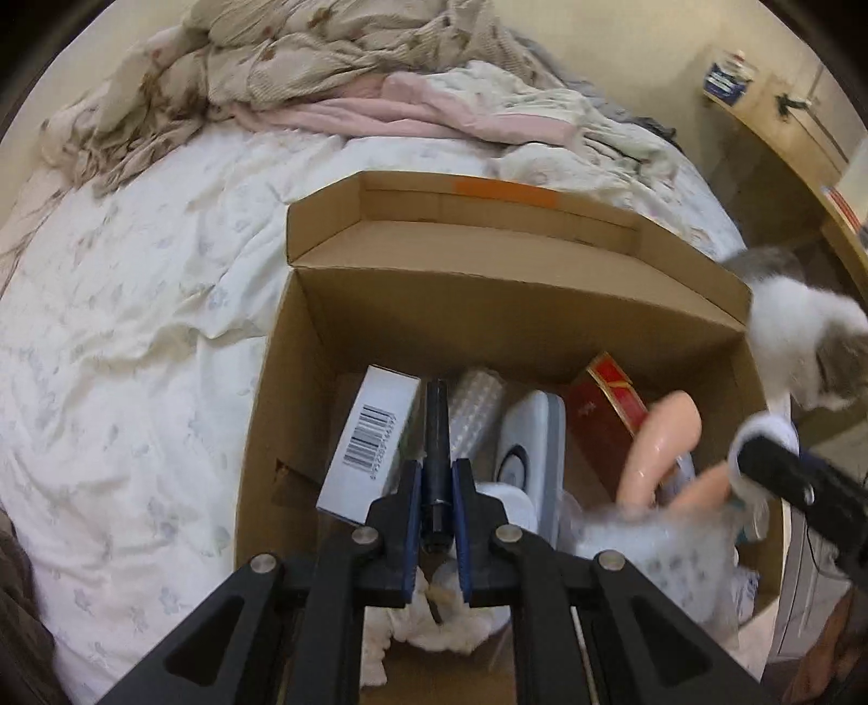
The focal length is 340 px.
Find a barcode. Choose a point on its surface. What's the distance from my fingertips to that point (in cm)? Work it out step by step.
Where the fingertips would meet: at (435, 468), depth ~ 13.1 cm
Barcode: at (366, 449), depth ~ 15.2 cm
Ahead = object depth - fingertip depth = 15.2 - 13.1 = 2.1 cm
Right of the fingertips ~ -3.2 cm
Down from the fingertips ~ -0.3 cm
Straight-line distance = sqrt(ahead**2 + right**2 + down**2) = sqrt(2.1**2 + (-3.2)**2 + (-0.3)**2) = 3.8 cm
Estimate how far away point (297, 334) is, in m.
0.14
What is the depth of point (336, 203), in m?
0.20
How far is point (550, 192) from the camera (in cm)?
26.8
